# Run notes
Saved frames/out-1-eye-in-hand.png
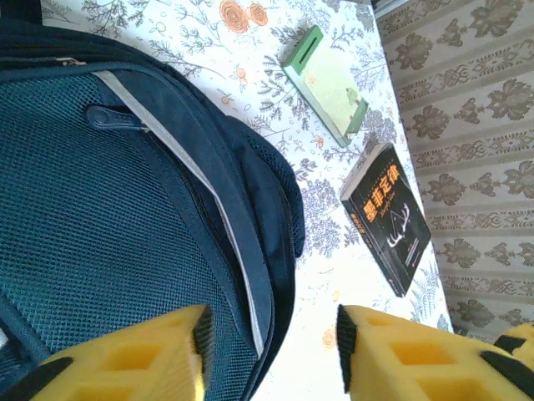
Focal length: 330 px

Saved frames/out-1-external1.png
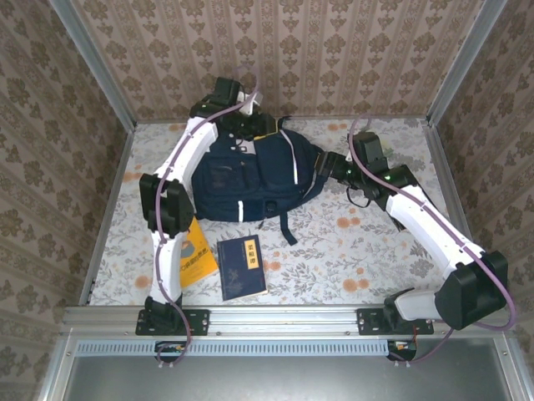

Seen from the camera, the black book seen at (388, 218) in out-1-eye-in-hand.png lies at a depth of 20.1 in.
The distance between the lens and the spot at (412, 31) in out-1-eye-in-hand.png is 24.4 in.
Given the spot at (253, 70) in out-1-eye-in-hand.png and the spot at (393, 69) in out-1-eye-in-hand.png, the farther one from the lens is the spot at (393, 69) in out-1-eye-in-hand.png.
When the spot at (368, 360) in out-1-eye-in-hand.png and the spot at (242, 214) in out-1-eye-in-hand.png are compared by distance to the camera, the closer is the spot at (368, 360) in out-1-eye-in-hand.png.
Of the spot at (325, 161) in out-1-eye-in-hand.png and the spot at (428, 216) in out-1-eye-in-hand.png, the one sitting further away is the spot at (428, 216) in out-1-eye-in-hand.png.
